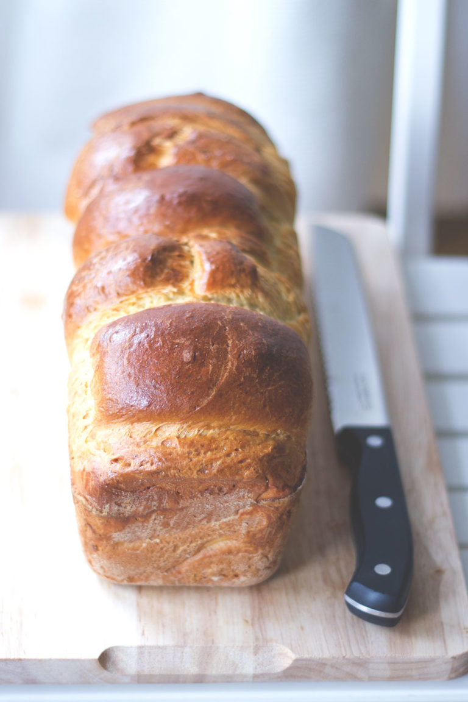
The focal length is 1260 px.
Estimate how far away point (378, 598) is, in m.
0.615
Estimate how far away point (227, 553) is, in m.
0.630
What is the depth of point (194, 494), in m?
0.605
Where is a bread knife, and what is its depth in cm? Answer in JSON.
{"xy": [362, 434], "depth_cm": 71.5}
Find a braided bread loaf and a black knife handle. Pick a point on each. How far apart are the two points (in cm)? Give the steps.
Braided bread loaf: at (186, 347), depth ≈ 60.3 cm
Black knife handle: at (376, 526), depth ≈ 65.5 cm
Offset across the image ≈ 13.5 cm
Depth offset = 65.5 - 60.3 = 5.2 cm
Straight-line distance = √(offset across the image² + depth offset²) = √(13.5² + 5.2²) = 14.5 cm
